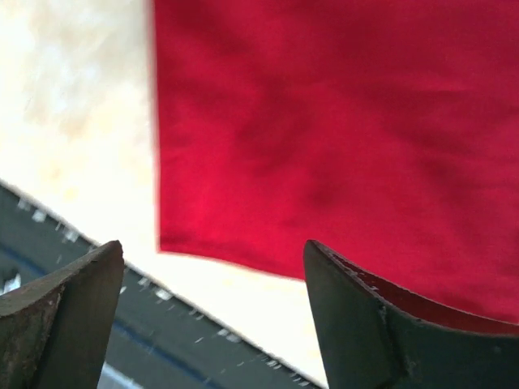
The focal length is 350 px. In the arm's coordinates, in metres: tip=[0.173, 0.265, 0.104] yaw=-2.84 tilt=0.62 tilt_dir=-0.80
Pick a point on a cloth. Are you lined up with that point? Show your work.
Cloth: pixel (362, 133)
Where the gripper would land if lowered vertically: (257, 186)
Error right in the image ~ 0.060 m
Error up in the image ~ 0.039 m
Image right, in the arm's axes = (cos(yaw), sin(yaw)) = (cos(-2.84), sin(-2.84)) = (-0.955, -0.297)
Image up, in the arm's axes = (-sin(yaw), cos(yaw)) = (0.297, -0.955)
Move = error right * image right + error up * image up = 0.060 * (-0.955, -0.297) + 0.039 * (0.297, -0.955) = (-0.046, -0.055) m
Target = tip + move = (0.173, 0.265) + (-0.046, -0.055) = (0.127, 0.210) m
Distance to move = sqrt((-0.046)**2 + (-0.055)**2) = 0.072 m
Lined up (within 0.02 m)? 0.072 >= 0.02, so no
